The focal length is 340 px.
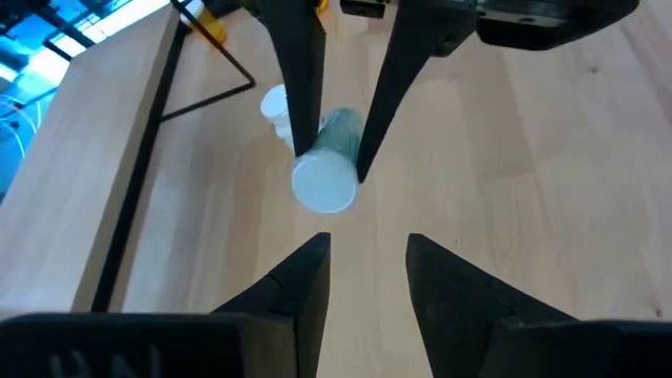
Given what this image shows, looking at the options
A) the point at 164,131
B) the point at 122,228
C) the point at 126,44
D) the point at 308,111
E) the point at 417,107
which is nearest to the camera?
the point at 308,111

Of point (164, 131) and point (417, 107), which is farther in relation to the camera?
point (164, 131)

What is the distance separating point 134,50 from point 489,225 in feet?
1.364

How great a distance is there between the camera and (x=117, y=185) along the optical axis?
0.290m

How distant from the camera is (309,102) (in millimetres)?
147

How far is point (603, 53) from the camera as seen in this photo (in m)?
0.297

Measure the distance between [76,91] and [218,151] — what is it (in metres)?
0.178

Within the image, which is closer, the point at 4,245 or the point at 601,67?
the point at 601,67

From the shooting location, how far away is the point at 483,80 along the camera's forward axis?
1.110 ft

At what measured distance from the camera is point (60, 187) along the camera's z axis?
0.324 meters

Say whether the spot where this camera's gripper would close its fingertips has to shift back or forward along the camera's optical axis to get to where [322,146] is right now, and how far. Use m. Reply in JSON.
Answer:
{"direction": "forward", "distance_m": 0.030}

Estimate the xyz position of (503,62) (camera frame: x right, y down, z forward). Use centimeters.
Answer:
(16.4, -13.0, 33.7)

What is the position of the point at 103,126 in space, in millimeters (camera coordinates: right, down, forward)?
(-236, -66, 337)

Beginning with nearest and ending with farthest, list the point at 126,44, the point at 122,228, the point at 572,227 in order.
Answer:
the point at 572,227 → the point at 126,44 → the point at 122,228

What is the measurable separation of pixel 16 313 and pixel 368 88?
1.280 ft

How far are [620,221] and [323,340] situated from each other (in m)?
0.253

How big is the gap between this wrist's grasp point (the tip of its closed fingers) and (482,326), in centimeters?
5.2

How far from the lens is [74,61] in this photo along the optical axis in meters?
0.460

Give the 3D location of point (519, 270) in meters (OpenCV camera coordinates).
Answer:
(0.138, 0.060, 0.259)

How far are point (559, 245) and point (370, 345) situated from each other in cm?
16.9

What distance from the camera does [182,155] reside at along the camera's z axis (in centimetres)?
51.4

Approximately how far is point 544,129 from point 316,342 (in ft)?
0.962

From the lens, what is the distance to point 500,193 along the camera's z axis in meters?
0.288

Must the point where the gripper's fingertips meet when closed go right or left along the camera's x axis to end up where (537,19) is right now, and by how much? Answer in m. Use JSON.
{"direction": "right", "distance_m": 0.068}

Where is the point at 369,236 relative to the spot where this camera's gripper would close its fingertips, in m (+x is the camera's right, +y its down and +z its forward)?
(0.019, 0.024, 0.217)

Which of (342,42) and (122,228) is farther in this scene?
(122,228)

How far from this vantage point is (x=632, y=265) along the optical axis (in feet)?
0.756
